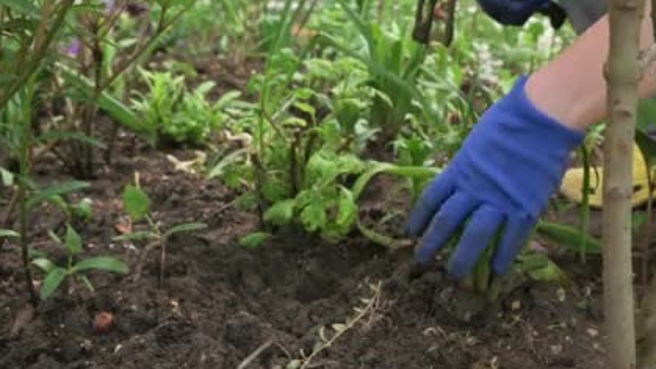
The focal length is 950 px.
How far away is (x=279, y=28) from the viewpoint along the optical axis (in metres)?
1.60

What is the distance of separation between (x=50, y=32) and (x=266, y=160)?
66cm

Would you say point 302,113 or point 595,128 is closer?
point 595,128

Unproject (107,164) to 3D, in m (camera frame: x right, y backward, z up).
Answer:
(-0.40, -1.74, 0.04)

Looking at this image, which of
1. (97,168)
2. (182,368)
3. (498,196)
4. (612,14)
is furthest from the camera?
(97,168)

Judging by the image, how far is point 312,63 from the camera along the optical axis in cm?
168

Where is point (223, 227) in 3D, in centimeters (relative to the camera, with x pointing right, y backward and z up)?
(-17, -152, -7)

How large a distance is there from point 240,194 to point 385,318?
0.45 m

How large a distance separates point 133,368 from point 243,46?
1.46 metres

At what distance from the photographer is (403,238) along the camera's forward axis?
147cm

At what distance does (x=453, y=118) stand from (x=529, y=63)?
41cm

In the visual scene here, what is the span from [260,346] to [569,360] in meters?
0.40

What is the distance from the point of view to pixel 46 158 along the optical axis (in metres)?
1.75

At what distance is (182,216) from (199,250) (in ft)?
0.54

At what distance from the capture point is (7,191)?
1.61 meters

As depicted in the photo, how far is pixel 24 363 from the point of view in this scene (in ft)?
3.70

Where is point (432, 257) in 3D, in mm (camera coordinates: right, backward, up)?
(152, -1366, -105)

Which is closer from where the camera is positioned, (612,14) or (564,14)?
(612,14)

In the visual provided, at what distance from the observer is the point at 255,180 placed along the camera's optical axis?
4.83 ft

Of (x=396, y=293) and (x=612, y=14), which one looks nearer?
(x=612, y=14)

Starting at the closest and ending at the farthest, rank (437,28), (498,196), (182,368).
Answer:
(182,368), (498,196), (437,28)

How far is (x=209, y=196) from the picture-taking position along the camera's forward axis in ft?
5.33

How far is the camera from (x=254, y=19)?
2468 mm
